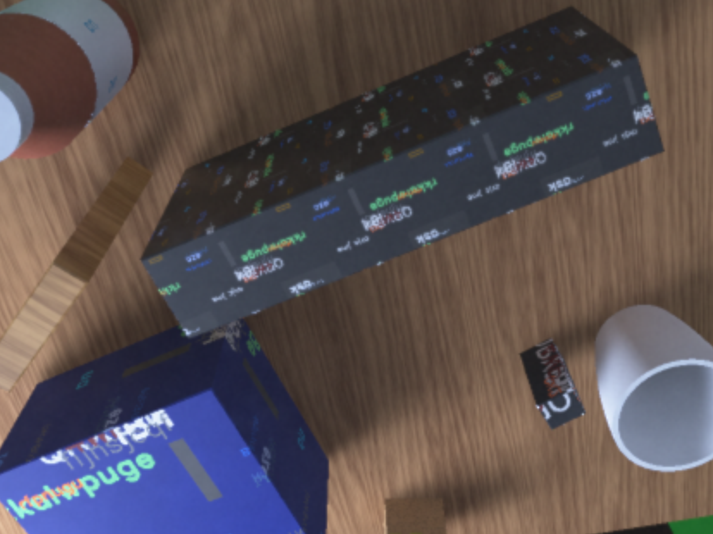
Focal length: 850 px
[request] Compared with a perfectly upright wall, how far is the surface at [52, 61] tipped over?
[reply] 28 degrees
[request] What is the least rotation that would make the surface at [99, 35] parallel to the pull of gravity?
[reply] 0 degrees
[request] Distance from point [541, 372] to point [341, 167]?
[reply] 7.5 inches
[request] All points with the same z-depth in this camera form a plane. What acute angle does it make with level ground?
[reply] 27 degrees
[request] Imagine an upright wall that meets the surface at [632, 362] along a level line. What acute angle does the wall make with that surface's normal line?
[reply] 87 degrees
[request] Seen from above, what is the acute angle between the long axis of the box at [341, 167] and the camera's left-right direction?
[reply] 24 degrees
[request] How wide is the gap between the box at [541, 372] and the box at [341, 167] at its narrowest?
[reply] 5.2 inches
